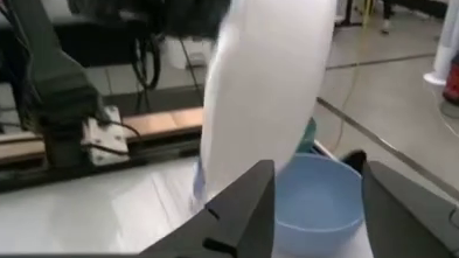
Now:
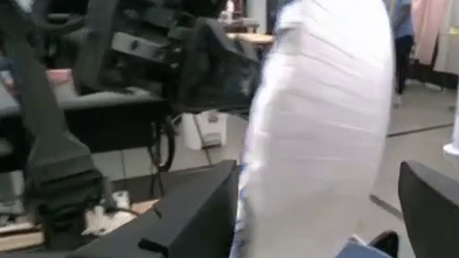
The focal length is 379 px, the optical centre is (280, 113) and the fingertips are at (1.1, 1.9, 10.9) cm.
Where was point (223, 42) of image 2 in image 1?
out of view
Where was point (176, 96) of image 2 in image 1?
[165, 26]
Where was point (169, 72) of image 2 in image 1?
[158, 4]
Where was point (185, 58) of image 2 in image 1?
out of view
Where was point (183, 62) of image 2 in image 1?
out of view
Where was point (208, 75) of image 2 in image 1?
[193, 8]
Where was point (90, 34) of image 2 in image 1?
out of view
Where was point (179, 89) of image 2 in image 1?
[167, 20]
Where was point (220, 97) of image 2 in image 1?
[204, 30]
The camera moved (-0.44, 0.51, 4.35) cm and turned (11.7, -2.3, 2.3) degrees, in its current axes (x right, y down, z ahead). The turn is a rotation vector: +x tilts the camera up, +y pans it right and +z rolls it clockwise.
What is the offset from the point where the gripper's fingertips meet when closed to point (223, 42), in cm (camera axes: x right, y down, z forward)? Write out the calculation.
Same point in image 1: out of view, so can't triangulate
Depth ≈ 26.7 cm
Right of the camera = (x - centre x) · depth / focal length = (223 - 280) · 26.7 / 379 = -4.0 cm
Down from the camera = (y - centre y) · depth / focal length = (42 - 113) · 26.7 / 379 = -5.0 cm
Offset = (right, down, depth) - fingertips = (-4.0, -5.0, 26.7) - (1.1, 1.9, 10.9) = (-5.1, -6.9, 15.8) cm
Between the fingers? no
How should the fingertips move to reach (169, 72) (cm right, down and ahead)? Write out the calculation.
Same point in image 1: (158, 4)
Lens distortion: small, but there's too little parallax to triangulate reliably
Depth ≈ 25.2 cm
Right of the camera = (x - centre x) · depth / focal length = (169 - 280) · 25.2 / 379 = -7.4 cm
Down from the camera = (y - centre y) · depth / focal length = (72 - 113) · 25.2 / 379 = -2.7 cm
Offset = (right, down, depth) - fingertips = (-7.4, -2.7, 25.2) - (1.1, 1.9, 10.9) = (-8.5, -4.6, 14.3) cm
Between the fingers? no
